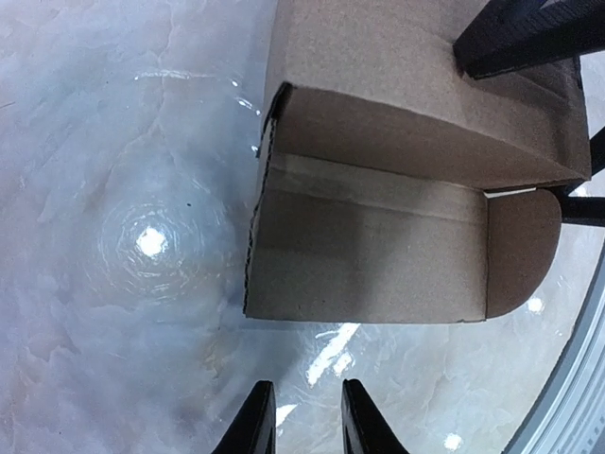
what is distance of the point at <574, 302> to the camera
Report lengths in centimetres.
The depth is 16.4 cm.

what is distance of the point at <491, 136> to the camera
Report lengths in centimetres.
The depth is 7.5 cm.

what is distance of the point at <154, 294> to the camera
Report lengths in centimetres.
The depth is 11.1 cm.

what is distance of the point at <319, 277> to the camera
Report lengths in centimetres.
The depth is 12.3 cm.

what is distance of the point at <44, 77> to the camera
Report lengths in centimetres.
The depth is 10.2 cm.

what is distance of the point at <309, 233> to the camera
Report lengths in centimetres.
The depth is 12.2 cm.

